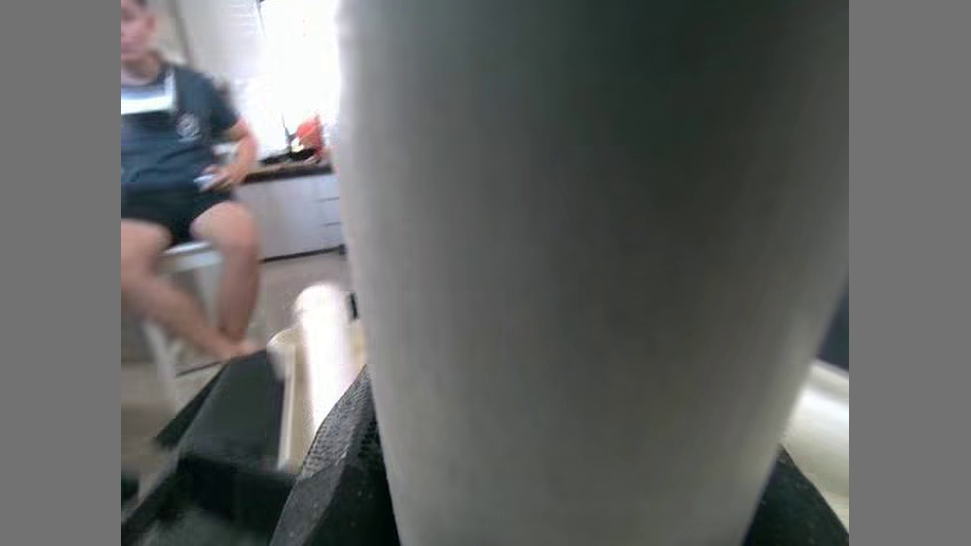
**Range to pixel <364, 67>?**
41 mm

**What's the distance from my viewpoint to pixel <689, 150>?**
38 mm

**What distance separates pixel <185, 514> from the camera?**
291 mm

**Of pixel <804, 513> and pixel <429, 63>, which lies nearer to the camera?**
Pixel <429, 63>

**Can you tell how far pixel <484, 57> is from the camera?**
37 mm

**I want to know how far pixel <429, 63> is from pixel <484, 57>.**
5 mm

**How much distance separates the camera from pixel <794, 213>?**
42 mm

